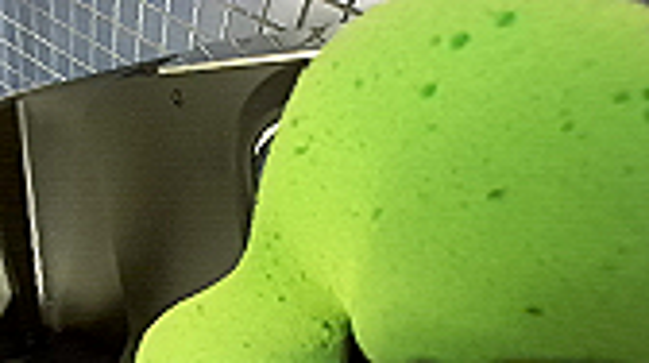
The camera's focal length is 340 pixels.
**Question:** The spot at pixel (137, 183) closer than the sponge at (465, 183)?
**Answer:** No

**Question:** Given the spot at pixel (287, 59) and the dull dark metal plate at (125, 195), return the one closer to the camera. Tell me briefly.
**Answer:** The spot at pixel (287, 59) is nearer.

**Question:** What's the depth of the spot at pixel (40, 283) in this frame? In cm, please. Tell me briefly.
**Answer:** Roughly 36.5cm.

